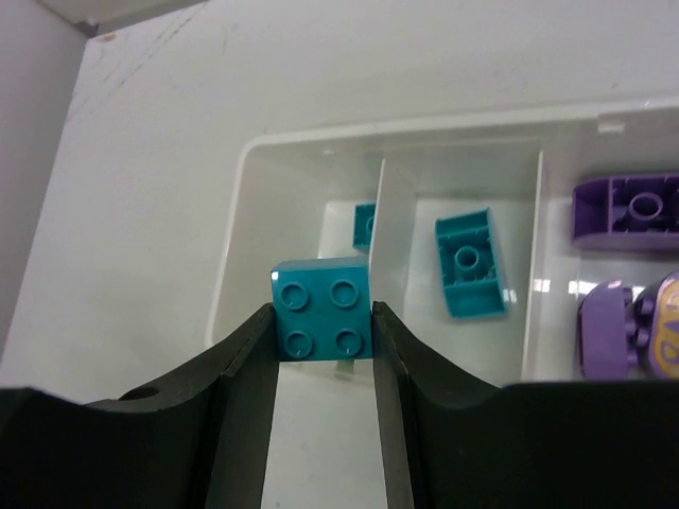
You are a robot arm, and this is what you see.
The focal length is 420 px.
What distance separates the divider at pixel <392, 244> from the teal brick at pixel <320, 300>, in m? Approx. 0.136 m.
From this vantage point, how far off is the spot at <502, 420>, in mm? Approx. 35 mm.
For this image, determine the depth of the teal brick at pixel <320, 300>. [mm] Approx. 135 mm.
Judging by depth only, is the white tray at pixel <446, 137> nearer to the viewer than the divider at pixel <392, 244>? Yes.
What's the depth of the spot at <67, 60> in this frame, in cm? Approx. 64.2 cm.
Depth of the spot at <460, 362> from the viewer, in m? Approx. 0.267 m.
